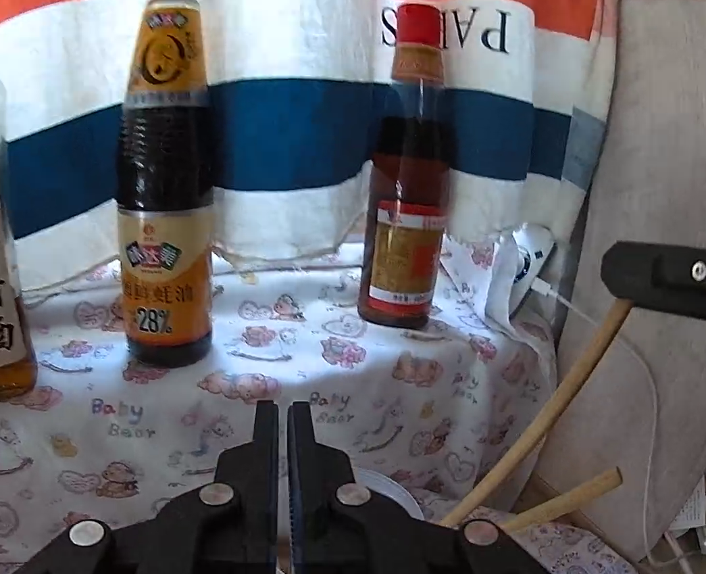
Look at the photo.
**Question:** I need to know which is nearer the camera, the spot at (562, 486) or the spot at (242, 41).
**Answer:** The spot at (242, 41)

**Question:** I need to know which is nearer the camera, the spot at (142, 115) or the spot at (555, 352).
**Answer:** The spot at (142, 115)

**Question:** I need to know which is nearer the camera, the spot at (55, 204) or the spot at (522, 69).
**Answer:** The spot at (55, 204)

